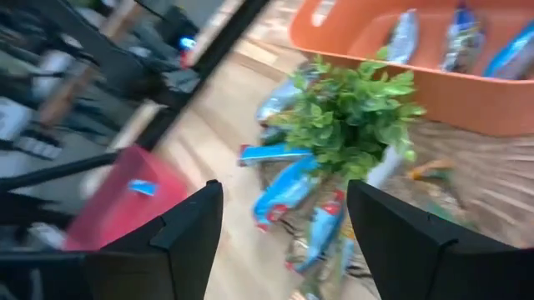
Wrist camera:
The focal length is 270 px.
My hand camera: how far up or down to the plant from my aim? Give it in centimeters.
0.9 cm up.

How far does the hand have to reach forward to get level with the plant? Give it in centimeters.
10.6 cm.

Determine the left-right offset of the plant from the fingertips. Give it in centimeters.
5.5 cm right.

